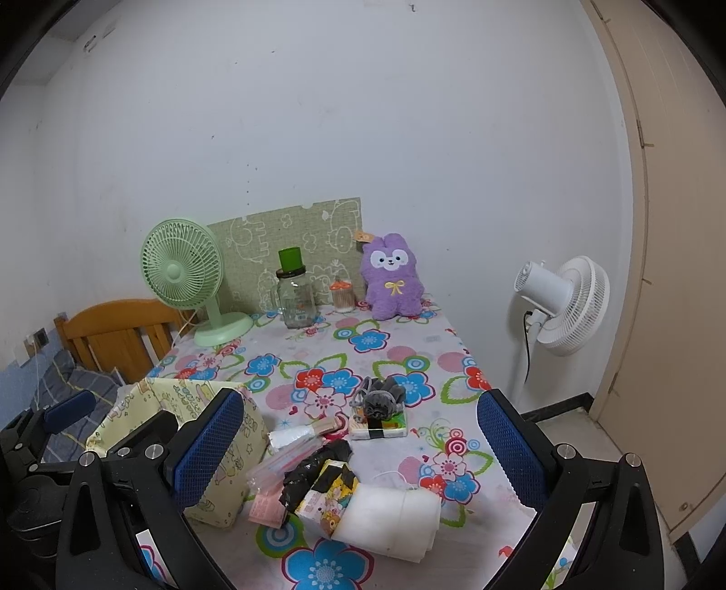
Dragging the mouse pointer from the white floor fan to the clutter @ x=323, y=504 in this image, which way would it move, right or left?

left

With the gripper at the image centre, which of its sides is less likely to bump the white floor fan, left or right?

left

